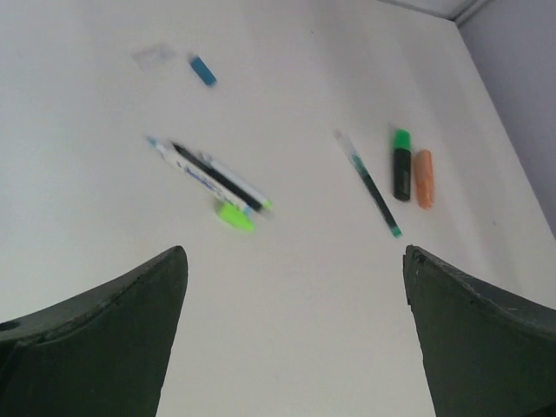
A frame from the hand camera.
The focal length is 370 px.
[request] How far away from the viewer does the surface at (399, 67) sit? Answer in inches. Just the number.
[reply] 23.4
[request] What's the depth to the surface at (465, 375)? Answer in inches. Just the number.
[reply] 3.6
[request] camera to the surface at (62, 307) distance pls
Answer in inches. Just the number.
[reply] 3.6
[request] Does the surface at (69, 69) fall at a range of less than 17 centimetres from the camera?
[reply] No.
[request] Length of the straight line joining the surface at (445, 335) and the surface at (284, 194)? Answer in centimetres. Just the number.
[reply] 30.3
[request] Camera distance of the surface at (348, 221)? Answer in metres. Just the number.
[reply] 0.429
